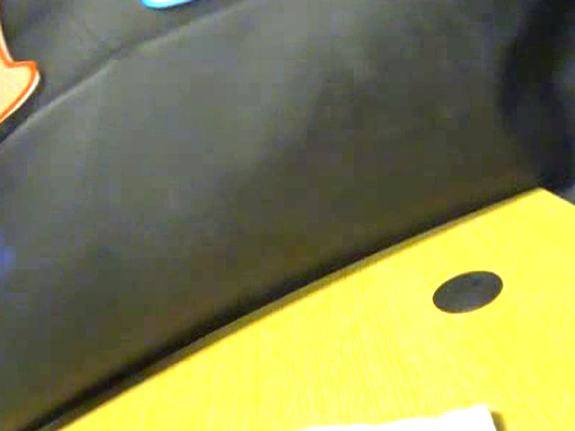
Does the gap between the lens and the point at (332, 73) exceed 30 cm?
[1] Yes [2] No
1
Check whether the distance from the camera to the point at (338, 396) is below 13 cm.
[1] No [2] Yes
1
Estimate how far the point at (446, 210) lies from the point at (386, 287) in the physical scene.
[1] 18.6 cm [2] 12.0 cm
2
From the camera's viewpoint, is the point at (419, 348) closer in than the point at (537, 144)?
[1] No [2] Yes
2
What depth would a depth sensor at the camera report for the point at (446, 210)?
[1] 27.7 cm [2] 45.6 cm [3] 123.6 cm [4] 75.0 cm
2
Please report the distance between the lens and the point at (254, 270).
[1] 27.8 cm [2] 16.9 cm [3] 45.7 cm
3
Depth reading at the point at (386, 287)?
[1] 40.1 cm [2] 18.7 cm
1
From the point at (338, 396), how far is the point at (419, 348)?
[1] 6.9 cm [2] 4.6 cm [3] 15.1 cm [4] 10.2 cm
1
